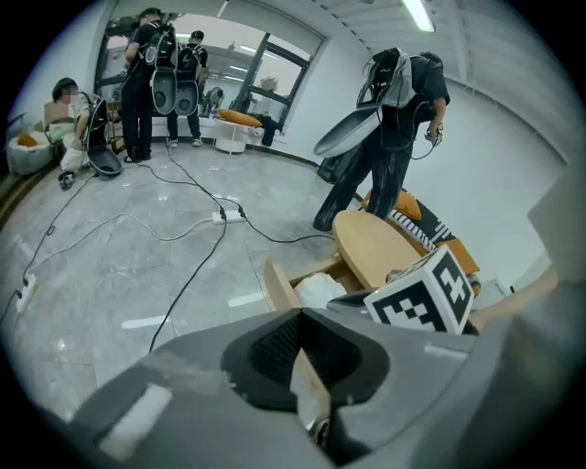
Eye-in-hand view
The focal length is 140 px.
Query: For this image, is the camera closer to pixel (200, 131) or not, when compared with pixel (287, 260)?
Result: No.
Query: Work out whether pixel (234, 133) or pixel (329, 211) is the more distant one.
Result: Pixel (234, 133).
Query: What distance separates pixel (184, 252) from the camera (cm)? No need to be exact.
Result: 56cm.
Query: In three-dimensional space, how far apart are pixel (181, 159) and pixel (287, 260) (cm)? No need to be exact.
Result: 160cm.
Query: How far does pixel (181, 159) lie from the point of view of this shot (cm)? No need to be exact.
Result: 113cm.
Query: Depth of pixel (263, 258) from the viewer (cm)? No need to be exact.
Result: 73cm.
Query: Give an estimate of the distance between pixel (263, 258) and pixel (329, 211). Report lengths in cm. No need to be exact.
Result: 65cm.
